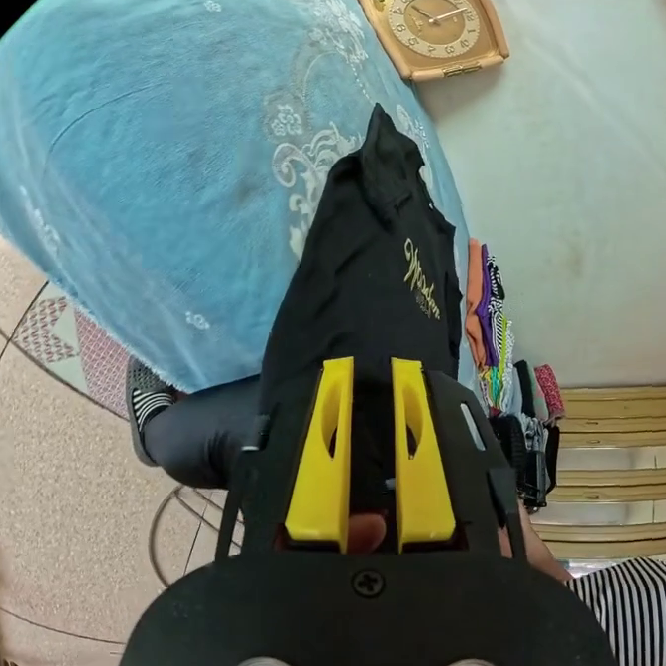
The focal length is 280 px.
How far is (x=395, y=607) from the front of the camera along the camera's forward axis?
35 millimetres

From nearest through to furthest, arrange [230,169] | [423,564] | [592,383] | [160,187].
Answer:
[423,564], [160,187], [230,169], [592,383]

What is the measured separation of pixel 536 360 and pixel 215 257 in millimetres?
2429

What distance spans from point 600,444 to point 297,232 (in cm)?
275.8

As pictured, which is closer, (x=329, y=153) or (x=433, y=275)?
(x=329, y=153)

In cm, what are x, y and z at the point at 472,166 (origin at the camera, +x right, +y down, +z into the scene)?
(61.3, -79.6, 108.8)

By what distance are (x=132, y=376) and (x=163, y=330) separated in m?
0.505

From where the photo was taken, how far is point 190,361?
331 mm

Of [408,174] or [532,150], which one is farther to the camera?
[532,150]

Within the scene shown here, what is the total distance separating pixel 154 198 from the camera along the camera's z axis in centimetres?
19.2

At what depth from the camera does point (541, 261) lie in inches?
50.46

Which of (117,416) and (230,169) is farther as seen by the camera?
(117,416)

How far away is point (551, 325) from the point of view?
5.168ft

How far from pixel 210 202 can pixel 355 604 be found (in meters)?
0.275

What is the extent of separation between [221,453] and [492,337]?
117.5cm

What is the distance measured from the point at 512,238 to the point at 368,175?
1.230m

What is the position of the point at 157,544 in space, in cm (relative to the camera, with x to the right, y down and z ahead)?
(-59.3, 63.9, 62.9)

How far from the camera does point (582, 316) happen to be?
1.402 metres

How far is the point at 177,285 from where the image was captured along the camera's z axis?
0.240 meters

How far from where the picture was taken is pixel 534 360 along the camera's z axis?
1.901m

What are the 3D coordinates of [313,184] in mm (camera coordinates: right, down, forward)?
(-29, -198, 352)

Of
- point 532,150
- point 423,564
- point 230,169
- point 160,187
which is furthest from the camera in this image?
point 532,150

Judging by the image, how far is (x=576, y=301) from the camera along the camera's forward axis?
53.13 inches
